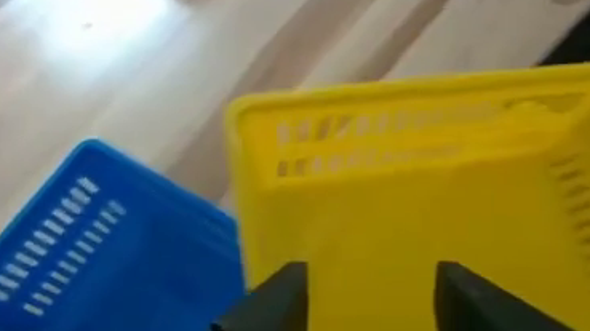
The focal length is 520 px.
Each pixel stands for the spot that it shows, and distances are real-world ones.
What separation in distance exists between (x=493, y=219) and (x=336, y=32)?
203 millimetres

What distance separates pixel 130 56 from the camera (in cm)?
40.6

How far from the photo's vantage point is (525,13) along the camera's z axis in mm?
351

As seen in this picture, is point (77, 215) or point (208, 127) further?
point (208, 127)

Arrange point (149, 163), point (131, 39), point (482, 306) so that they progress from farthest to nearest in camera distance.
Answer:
point (131, 39) → point (149, 163) → point (482, 306)

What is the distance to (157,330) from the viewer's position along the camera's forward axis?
298mm

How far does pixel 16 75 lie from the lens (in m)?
0.420

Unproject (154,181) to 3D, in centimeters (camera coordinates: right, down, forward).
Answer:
(-7.2, 0.9, 27.4)

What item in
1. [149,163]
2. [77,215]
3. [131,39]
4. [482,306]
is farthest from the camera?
[131,39]

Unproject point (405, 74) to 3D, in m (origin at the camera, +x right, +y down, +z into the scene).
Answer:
(0.074, -0.061, 0.346)

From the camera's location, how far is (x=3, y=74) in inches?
16.66

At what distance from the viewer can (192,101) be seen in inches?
14.68

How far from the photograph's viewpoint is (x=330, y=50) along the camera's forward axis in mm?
370

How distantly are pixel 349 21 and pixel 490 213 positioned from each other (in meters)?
0.206

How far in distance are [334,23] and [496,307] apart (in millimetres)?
328

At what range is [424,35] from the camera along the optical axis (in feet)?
1.178

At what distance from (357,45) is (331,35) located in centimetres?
2.1

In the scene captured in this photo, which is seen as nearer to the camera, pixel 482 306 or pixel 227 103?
pixel 482 306

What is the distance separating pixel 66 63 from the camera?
416mm

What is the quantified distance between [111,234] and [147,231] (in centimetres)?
2.1

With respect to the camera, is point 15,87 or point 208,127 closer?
point 208,127

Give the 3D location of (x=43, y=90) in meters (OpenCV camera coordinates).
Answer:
(-0.188, -0.056, 0.407)

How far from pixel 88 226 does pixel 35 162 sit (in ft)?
0.340
